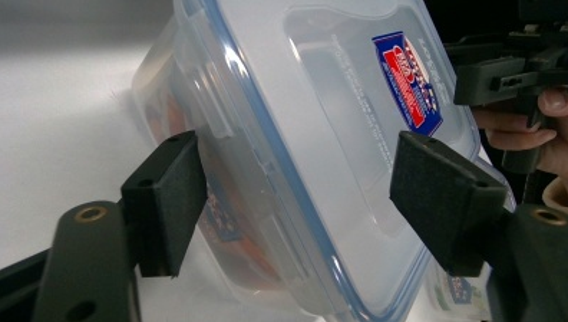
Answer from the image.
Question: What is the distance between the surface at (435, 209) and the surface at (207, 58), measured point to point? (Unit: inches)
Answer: approximately 3.0 in

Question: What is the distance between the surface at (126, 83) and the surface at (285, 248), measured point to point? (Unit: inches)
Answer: approximately 3.8 in

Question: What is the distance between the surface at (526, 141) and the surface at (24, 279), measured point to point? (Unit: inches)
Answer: approximately 11.2 in

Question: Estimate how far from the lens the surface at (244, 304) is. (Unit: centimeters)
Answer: approximately 13.4 cm

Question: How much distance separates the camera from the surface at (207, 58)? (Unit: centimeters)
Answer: approximately 8.7 cm

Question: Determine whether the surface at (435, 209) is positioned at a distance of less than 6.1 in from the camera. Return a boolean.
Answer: true

